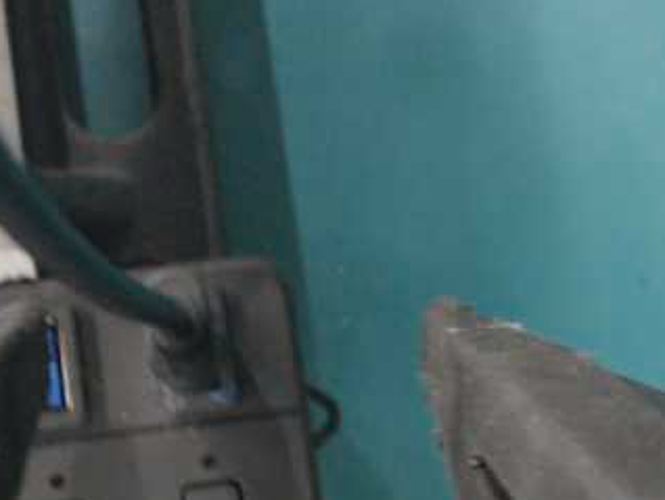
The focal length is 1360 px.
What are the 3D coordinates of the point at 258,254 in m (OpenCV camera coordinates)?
(-0.014, 0.001, 0.250)

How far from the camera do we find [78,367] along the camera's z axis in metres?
0.184

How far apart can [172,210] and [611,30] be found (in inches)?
3.76

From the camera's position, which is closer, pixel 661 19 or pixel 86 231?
pixel 86 231

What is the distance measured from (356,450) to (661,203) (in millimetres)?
76

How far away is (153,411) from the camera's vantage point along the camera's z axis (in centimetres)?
18.5

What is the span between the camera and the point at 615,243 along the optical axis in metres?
0.261

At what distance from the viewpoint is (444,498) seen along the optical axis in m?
0.245

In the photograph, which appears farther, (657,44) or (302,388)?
(657,44)

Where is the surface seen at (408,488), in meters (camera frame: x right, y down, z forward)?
(0.014, 0.043, 0.245)

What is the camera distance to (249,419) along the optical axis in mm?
187

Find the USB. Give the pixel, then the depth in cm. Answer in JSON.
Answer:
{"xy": [182, 342], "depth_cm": 16.5}

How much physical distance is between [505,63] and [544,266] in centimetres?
4.0

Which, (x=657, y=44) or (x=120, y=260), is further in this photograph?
(x=657, y=44)

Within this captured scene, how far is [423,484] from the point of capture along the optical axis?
24.5 centimetres

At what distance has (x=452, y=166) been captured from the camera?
0.850ft

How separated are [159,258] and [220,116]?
3.3cm

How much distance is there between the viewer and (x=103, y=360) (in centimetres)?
18.5
